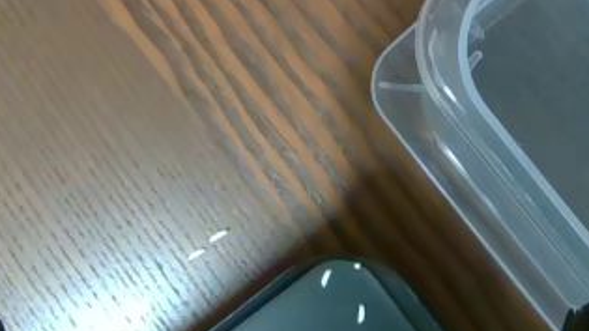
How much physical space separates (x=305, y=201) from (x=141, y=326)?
0.255ft

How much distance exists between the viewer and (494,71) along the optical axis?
220 mm

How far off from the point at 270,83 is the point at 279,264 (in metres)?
0.067

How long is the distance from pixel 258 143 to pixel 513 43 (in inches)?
3.92

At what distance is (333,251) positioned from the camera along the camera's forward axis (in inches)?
8.90

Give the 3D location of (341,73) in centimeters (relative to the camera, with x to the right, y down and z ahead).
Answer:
(1.7, -3.4, 22.4)

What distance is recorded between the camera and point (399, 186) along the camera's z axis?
22.4cm

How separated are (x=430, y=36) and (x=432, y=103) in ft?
0.080

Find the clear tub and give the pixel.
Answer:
[464,30]

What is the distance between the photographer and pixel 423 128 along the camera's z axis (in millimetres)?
222

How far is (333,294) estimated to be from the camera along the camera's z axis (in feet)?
0.729

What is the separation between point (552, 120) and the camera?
8.63 inches

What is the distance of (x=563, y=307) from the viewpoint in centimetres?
22.0

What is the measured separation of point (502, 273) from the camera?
22.2cm

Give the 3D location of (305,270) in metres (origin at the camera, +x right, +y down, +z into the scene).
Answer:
(0.004, 0.038, 0.224)
